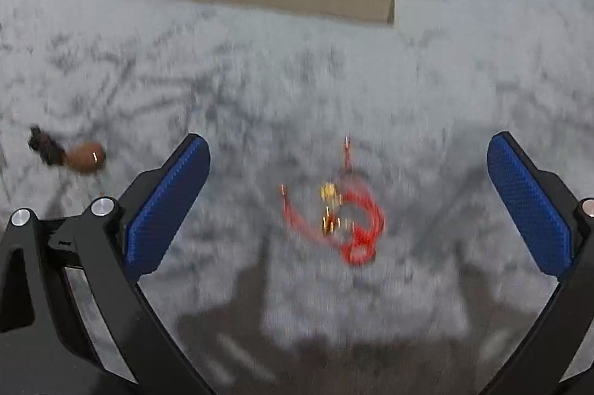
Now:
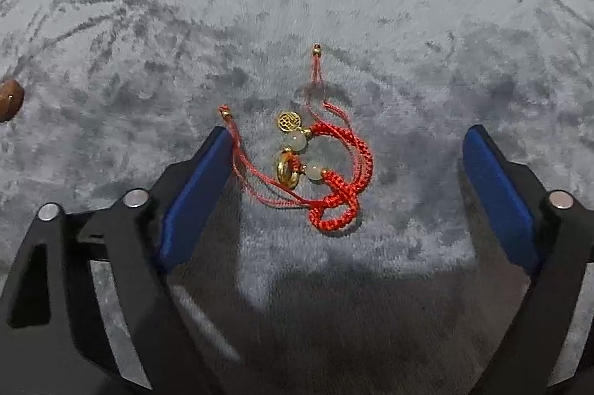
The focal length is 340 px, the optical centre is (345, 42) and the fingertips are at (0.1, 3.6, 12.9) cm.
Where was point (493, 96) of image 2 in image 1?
[470, 176]
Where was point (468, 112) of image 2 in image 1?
[451, 188]
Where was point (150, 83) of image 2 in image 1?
[224, 159]
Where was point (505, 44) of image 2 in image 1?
[484, 136]
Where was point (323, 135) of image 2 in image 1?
[351, 200]
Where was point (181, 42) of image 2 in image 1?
[246, 130]
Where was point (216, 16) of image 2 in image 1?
[271, 111]
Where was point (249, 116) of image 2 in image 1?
[300, 186]
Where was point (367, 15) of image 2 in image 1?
[384, 114]
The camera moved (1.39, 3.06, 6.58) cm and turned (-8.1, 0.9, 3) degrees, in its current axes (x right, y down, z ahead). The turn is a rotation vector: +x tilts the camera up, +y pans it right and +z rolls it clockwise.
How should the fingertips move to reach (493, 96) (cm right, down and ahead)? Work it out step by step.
Same point in image 1: (470, 176)
Lens distortion: too large to triangulate
Depth by eye ≈ 14.9 cm
Right of the camera ≈ 7.1 cm
Down from the camera ≈ 2.6 cm
From the fingertips = (right, down, depth) - fingertips = (7.1, 2.6, 14.9) - (0.1, 3.6, 12.9) = (7.0, -1.0, 2.0) cm
Between the fingers? no
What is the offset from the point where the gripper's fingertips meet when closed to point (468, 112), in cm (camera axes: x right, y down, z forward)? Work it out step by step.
Same point in image 1: (451, 188)
Lens distortion: too large to triangulate
Depth by eye ≈ 14.3 cm
Right of the camera ≈ 5.5 cm
Down from the camera ≈ 3.2 cm
From the fingertips = (right, down, depth) - fingertips = (5.5, 3.2, 14.3) - (0.1, 3.6, 12.9) = (5.4, -0.4, 1.4) cm
Between the fingers? no
